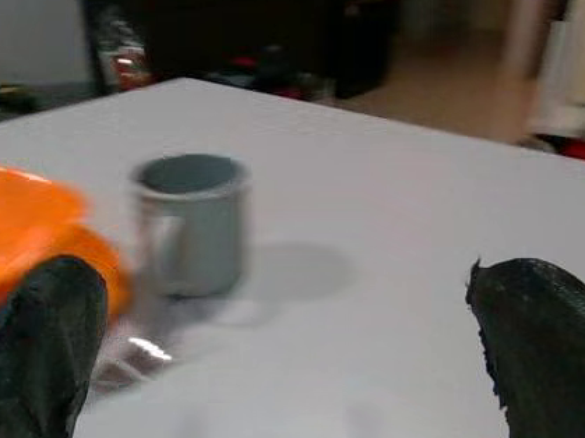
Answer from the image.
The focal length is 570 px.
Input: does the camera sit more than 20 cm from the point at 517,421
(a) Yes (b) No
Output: b
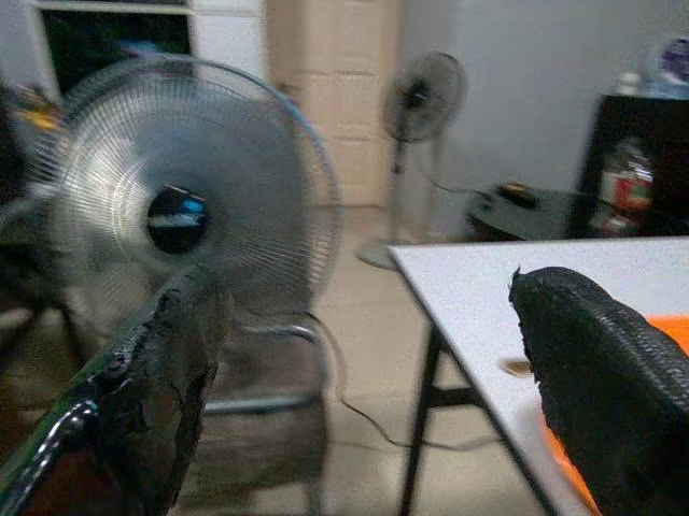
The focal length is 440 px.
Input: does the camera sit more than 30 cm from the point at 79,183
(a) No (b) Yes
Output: b
